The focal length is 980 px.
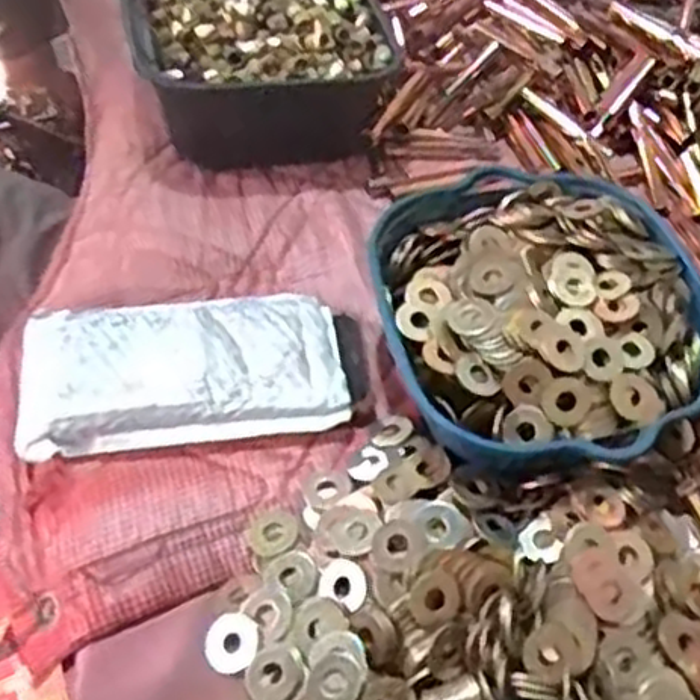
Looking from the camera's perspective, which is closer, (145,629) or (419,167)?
(145,629)

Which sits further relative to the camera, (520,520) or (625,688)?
(520,520)

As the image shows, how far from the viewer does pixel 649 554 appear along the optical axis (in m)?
0.48

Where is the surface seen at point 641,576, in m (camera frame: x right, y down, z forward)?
(0.141, 0.110, 0.472)

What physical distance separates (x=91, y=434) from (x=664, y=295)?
1.026 ft

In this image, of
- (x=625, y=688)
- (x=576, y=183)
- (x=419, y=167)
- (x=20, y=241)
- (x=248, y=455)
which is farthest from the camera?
(x=20, y=241)

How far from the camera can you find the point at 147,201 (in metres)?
0.65

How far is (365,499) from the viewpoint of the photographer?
20.18 inches

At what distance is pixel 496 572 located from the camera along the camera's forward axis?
1.550 feet

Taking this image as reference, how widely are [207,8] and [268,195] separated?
0.462 ft

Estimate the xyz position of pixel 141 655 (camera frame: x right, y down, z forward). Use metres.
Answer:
(-0.092, 0.137, 0.484)

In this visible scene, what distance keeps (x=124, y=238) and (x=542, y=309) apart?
0.28 m

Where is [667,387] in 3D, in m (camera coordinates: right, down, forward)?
(0.169, 0.021, 0.508)

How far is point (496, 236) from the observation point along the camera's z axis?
554 millimetres

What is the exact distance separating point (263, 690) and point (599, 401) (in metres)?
0.21

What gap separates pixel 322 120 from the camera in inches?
25.67

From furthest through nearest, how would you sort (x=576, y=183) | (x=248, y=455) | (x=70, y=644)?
1. (x=576, y=183)
2. (x=248, y=455)
3. (x=70, y=644)

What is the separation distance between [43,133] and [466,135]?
1.821 ft

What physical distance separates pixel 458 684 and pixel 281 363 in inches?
7.61

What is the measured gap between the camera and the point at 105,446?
1.736ft

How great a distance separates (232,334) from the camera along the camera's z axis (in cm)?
56.9

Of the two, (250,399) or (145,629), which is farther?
(250,399)

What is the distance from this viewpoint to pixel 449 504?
49.6 centimetres
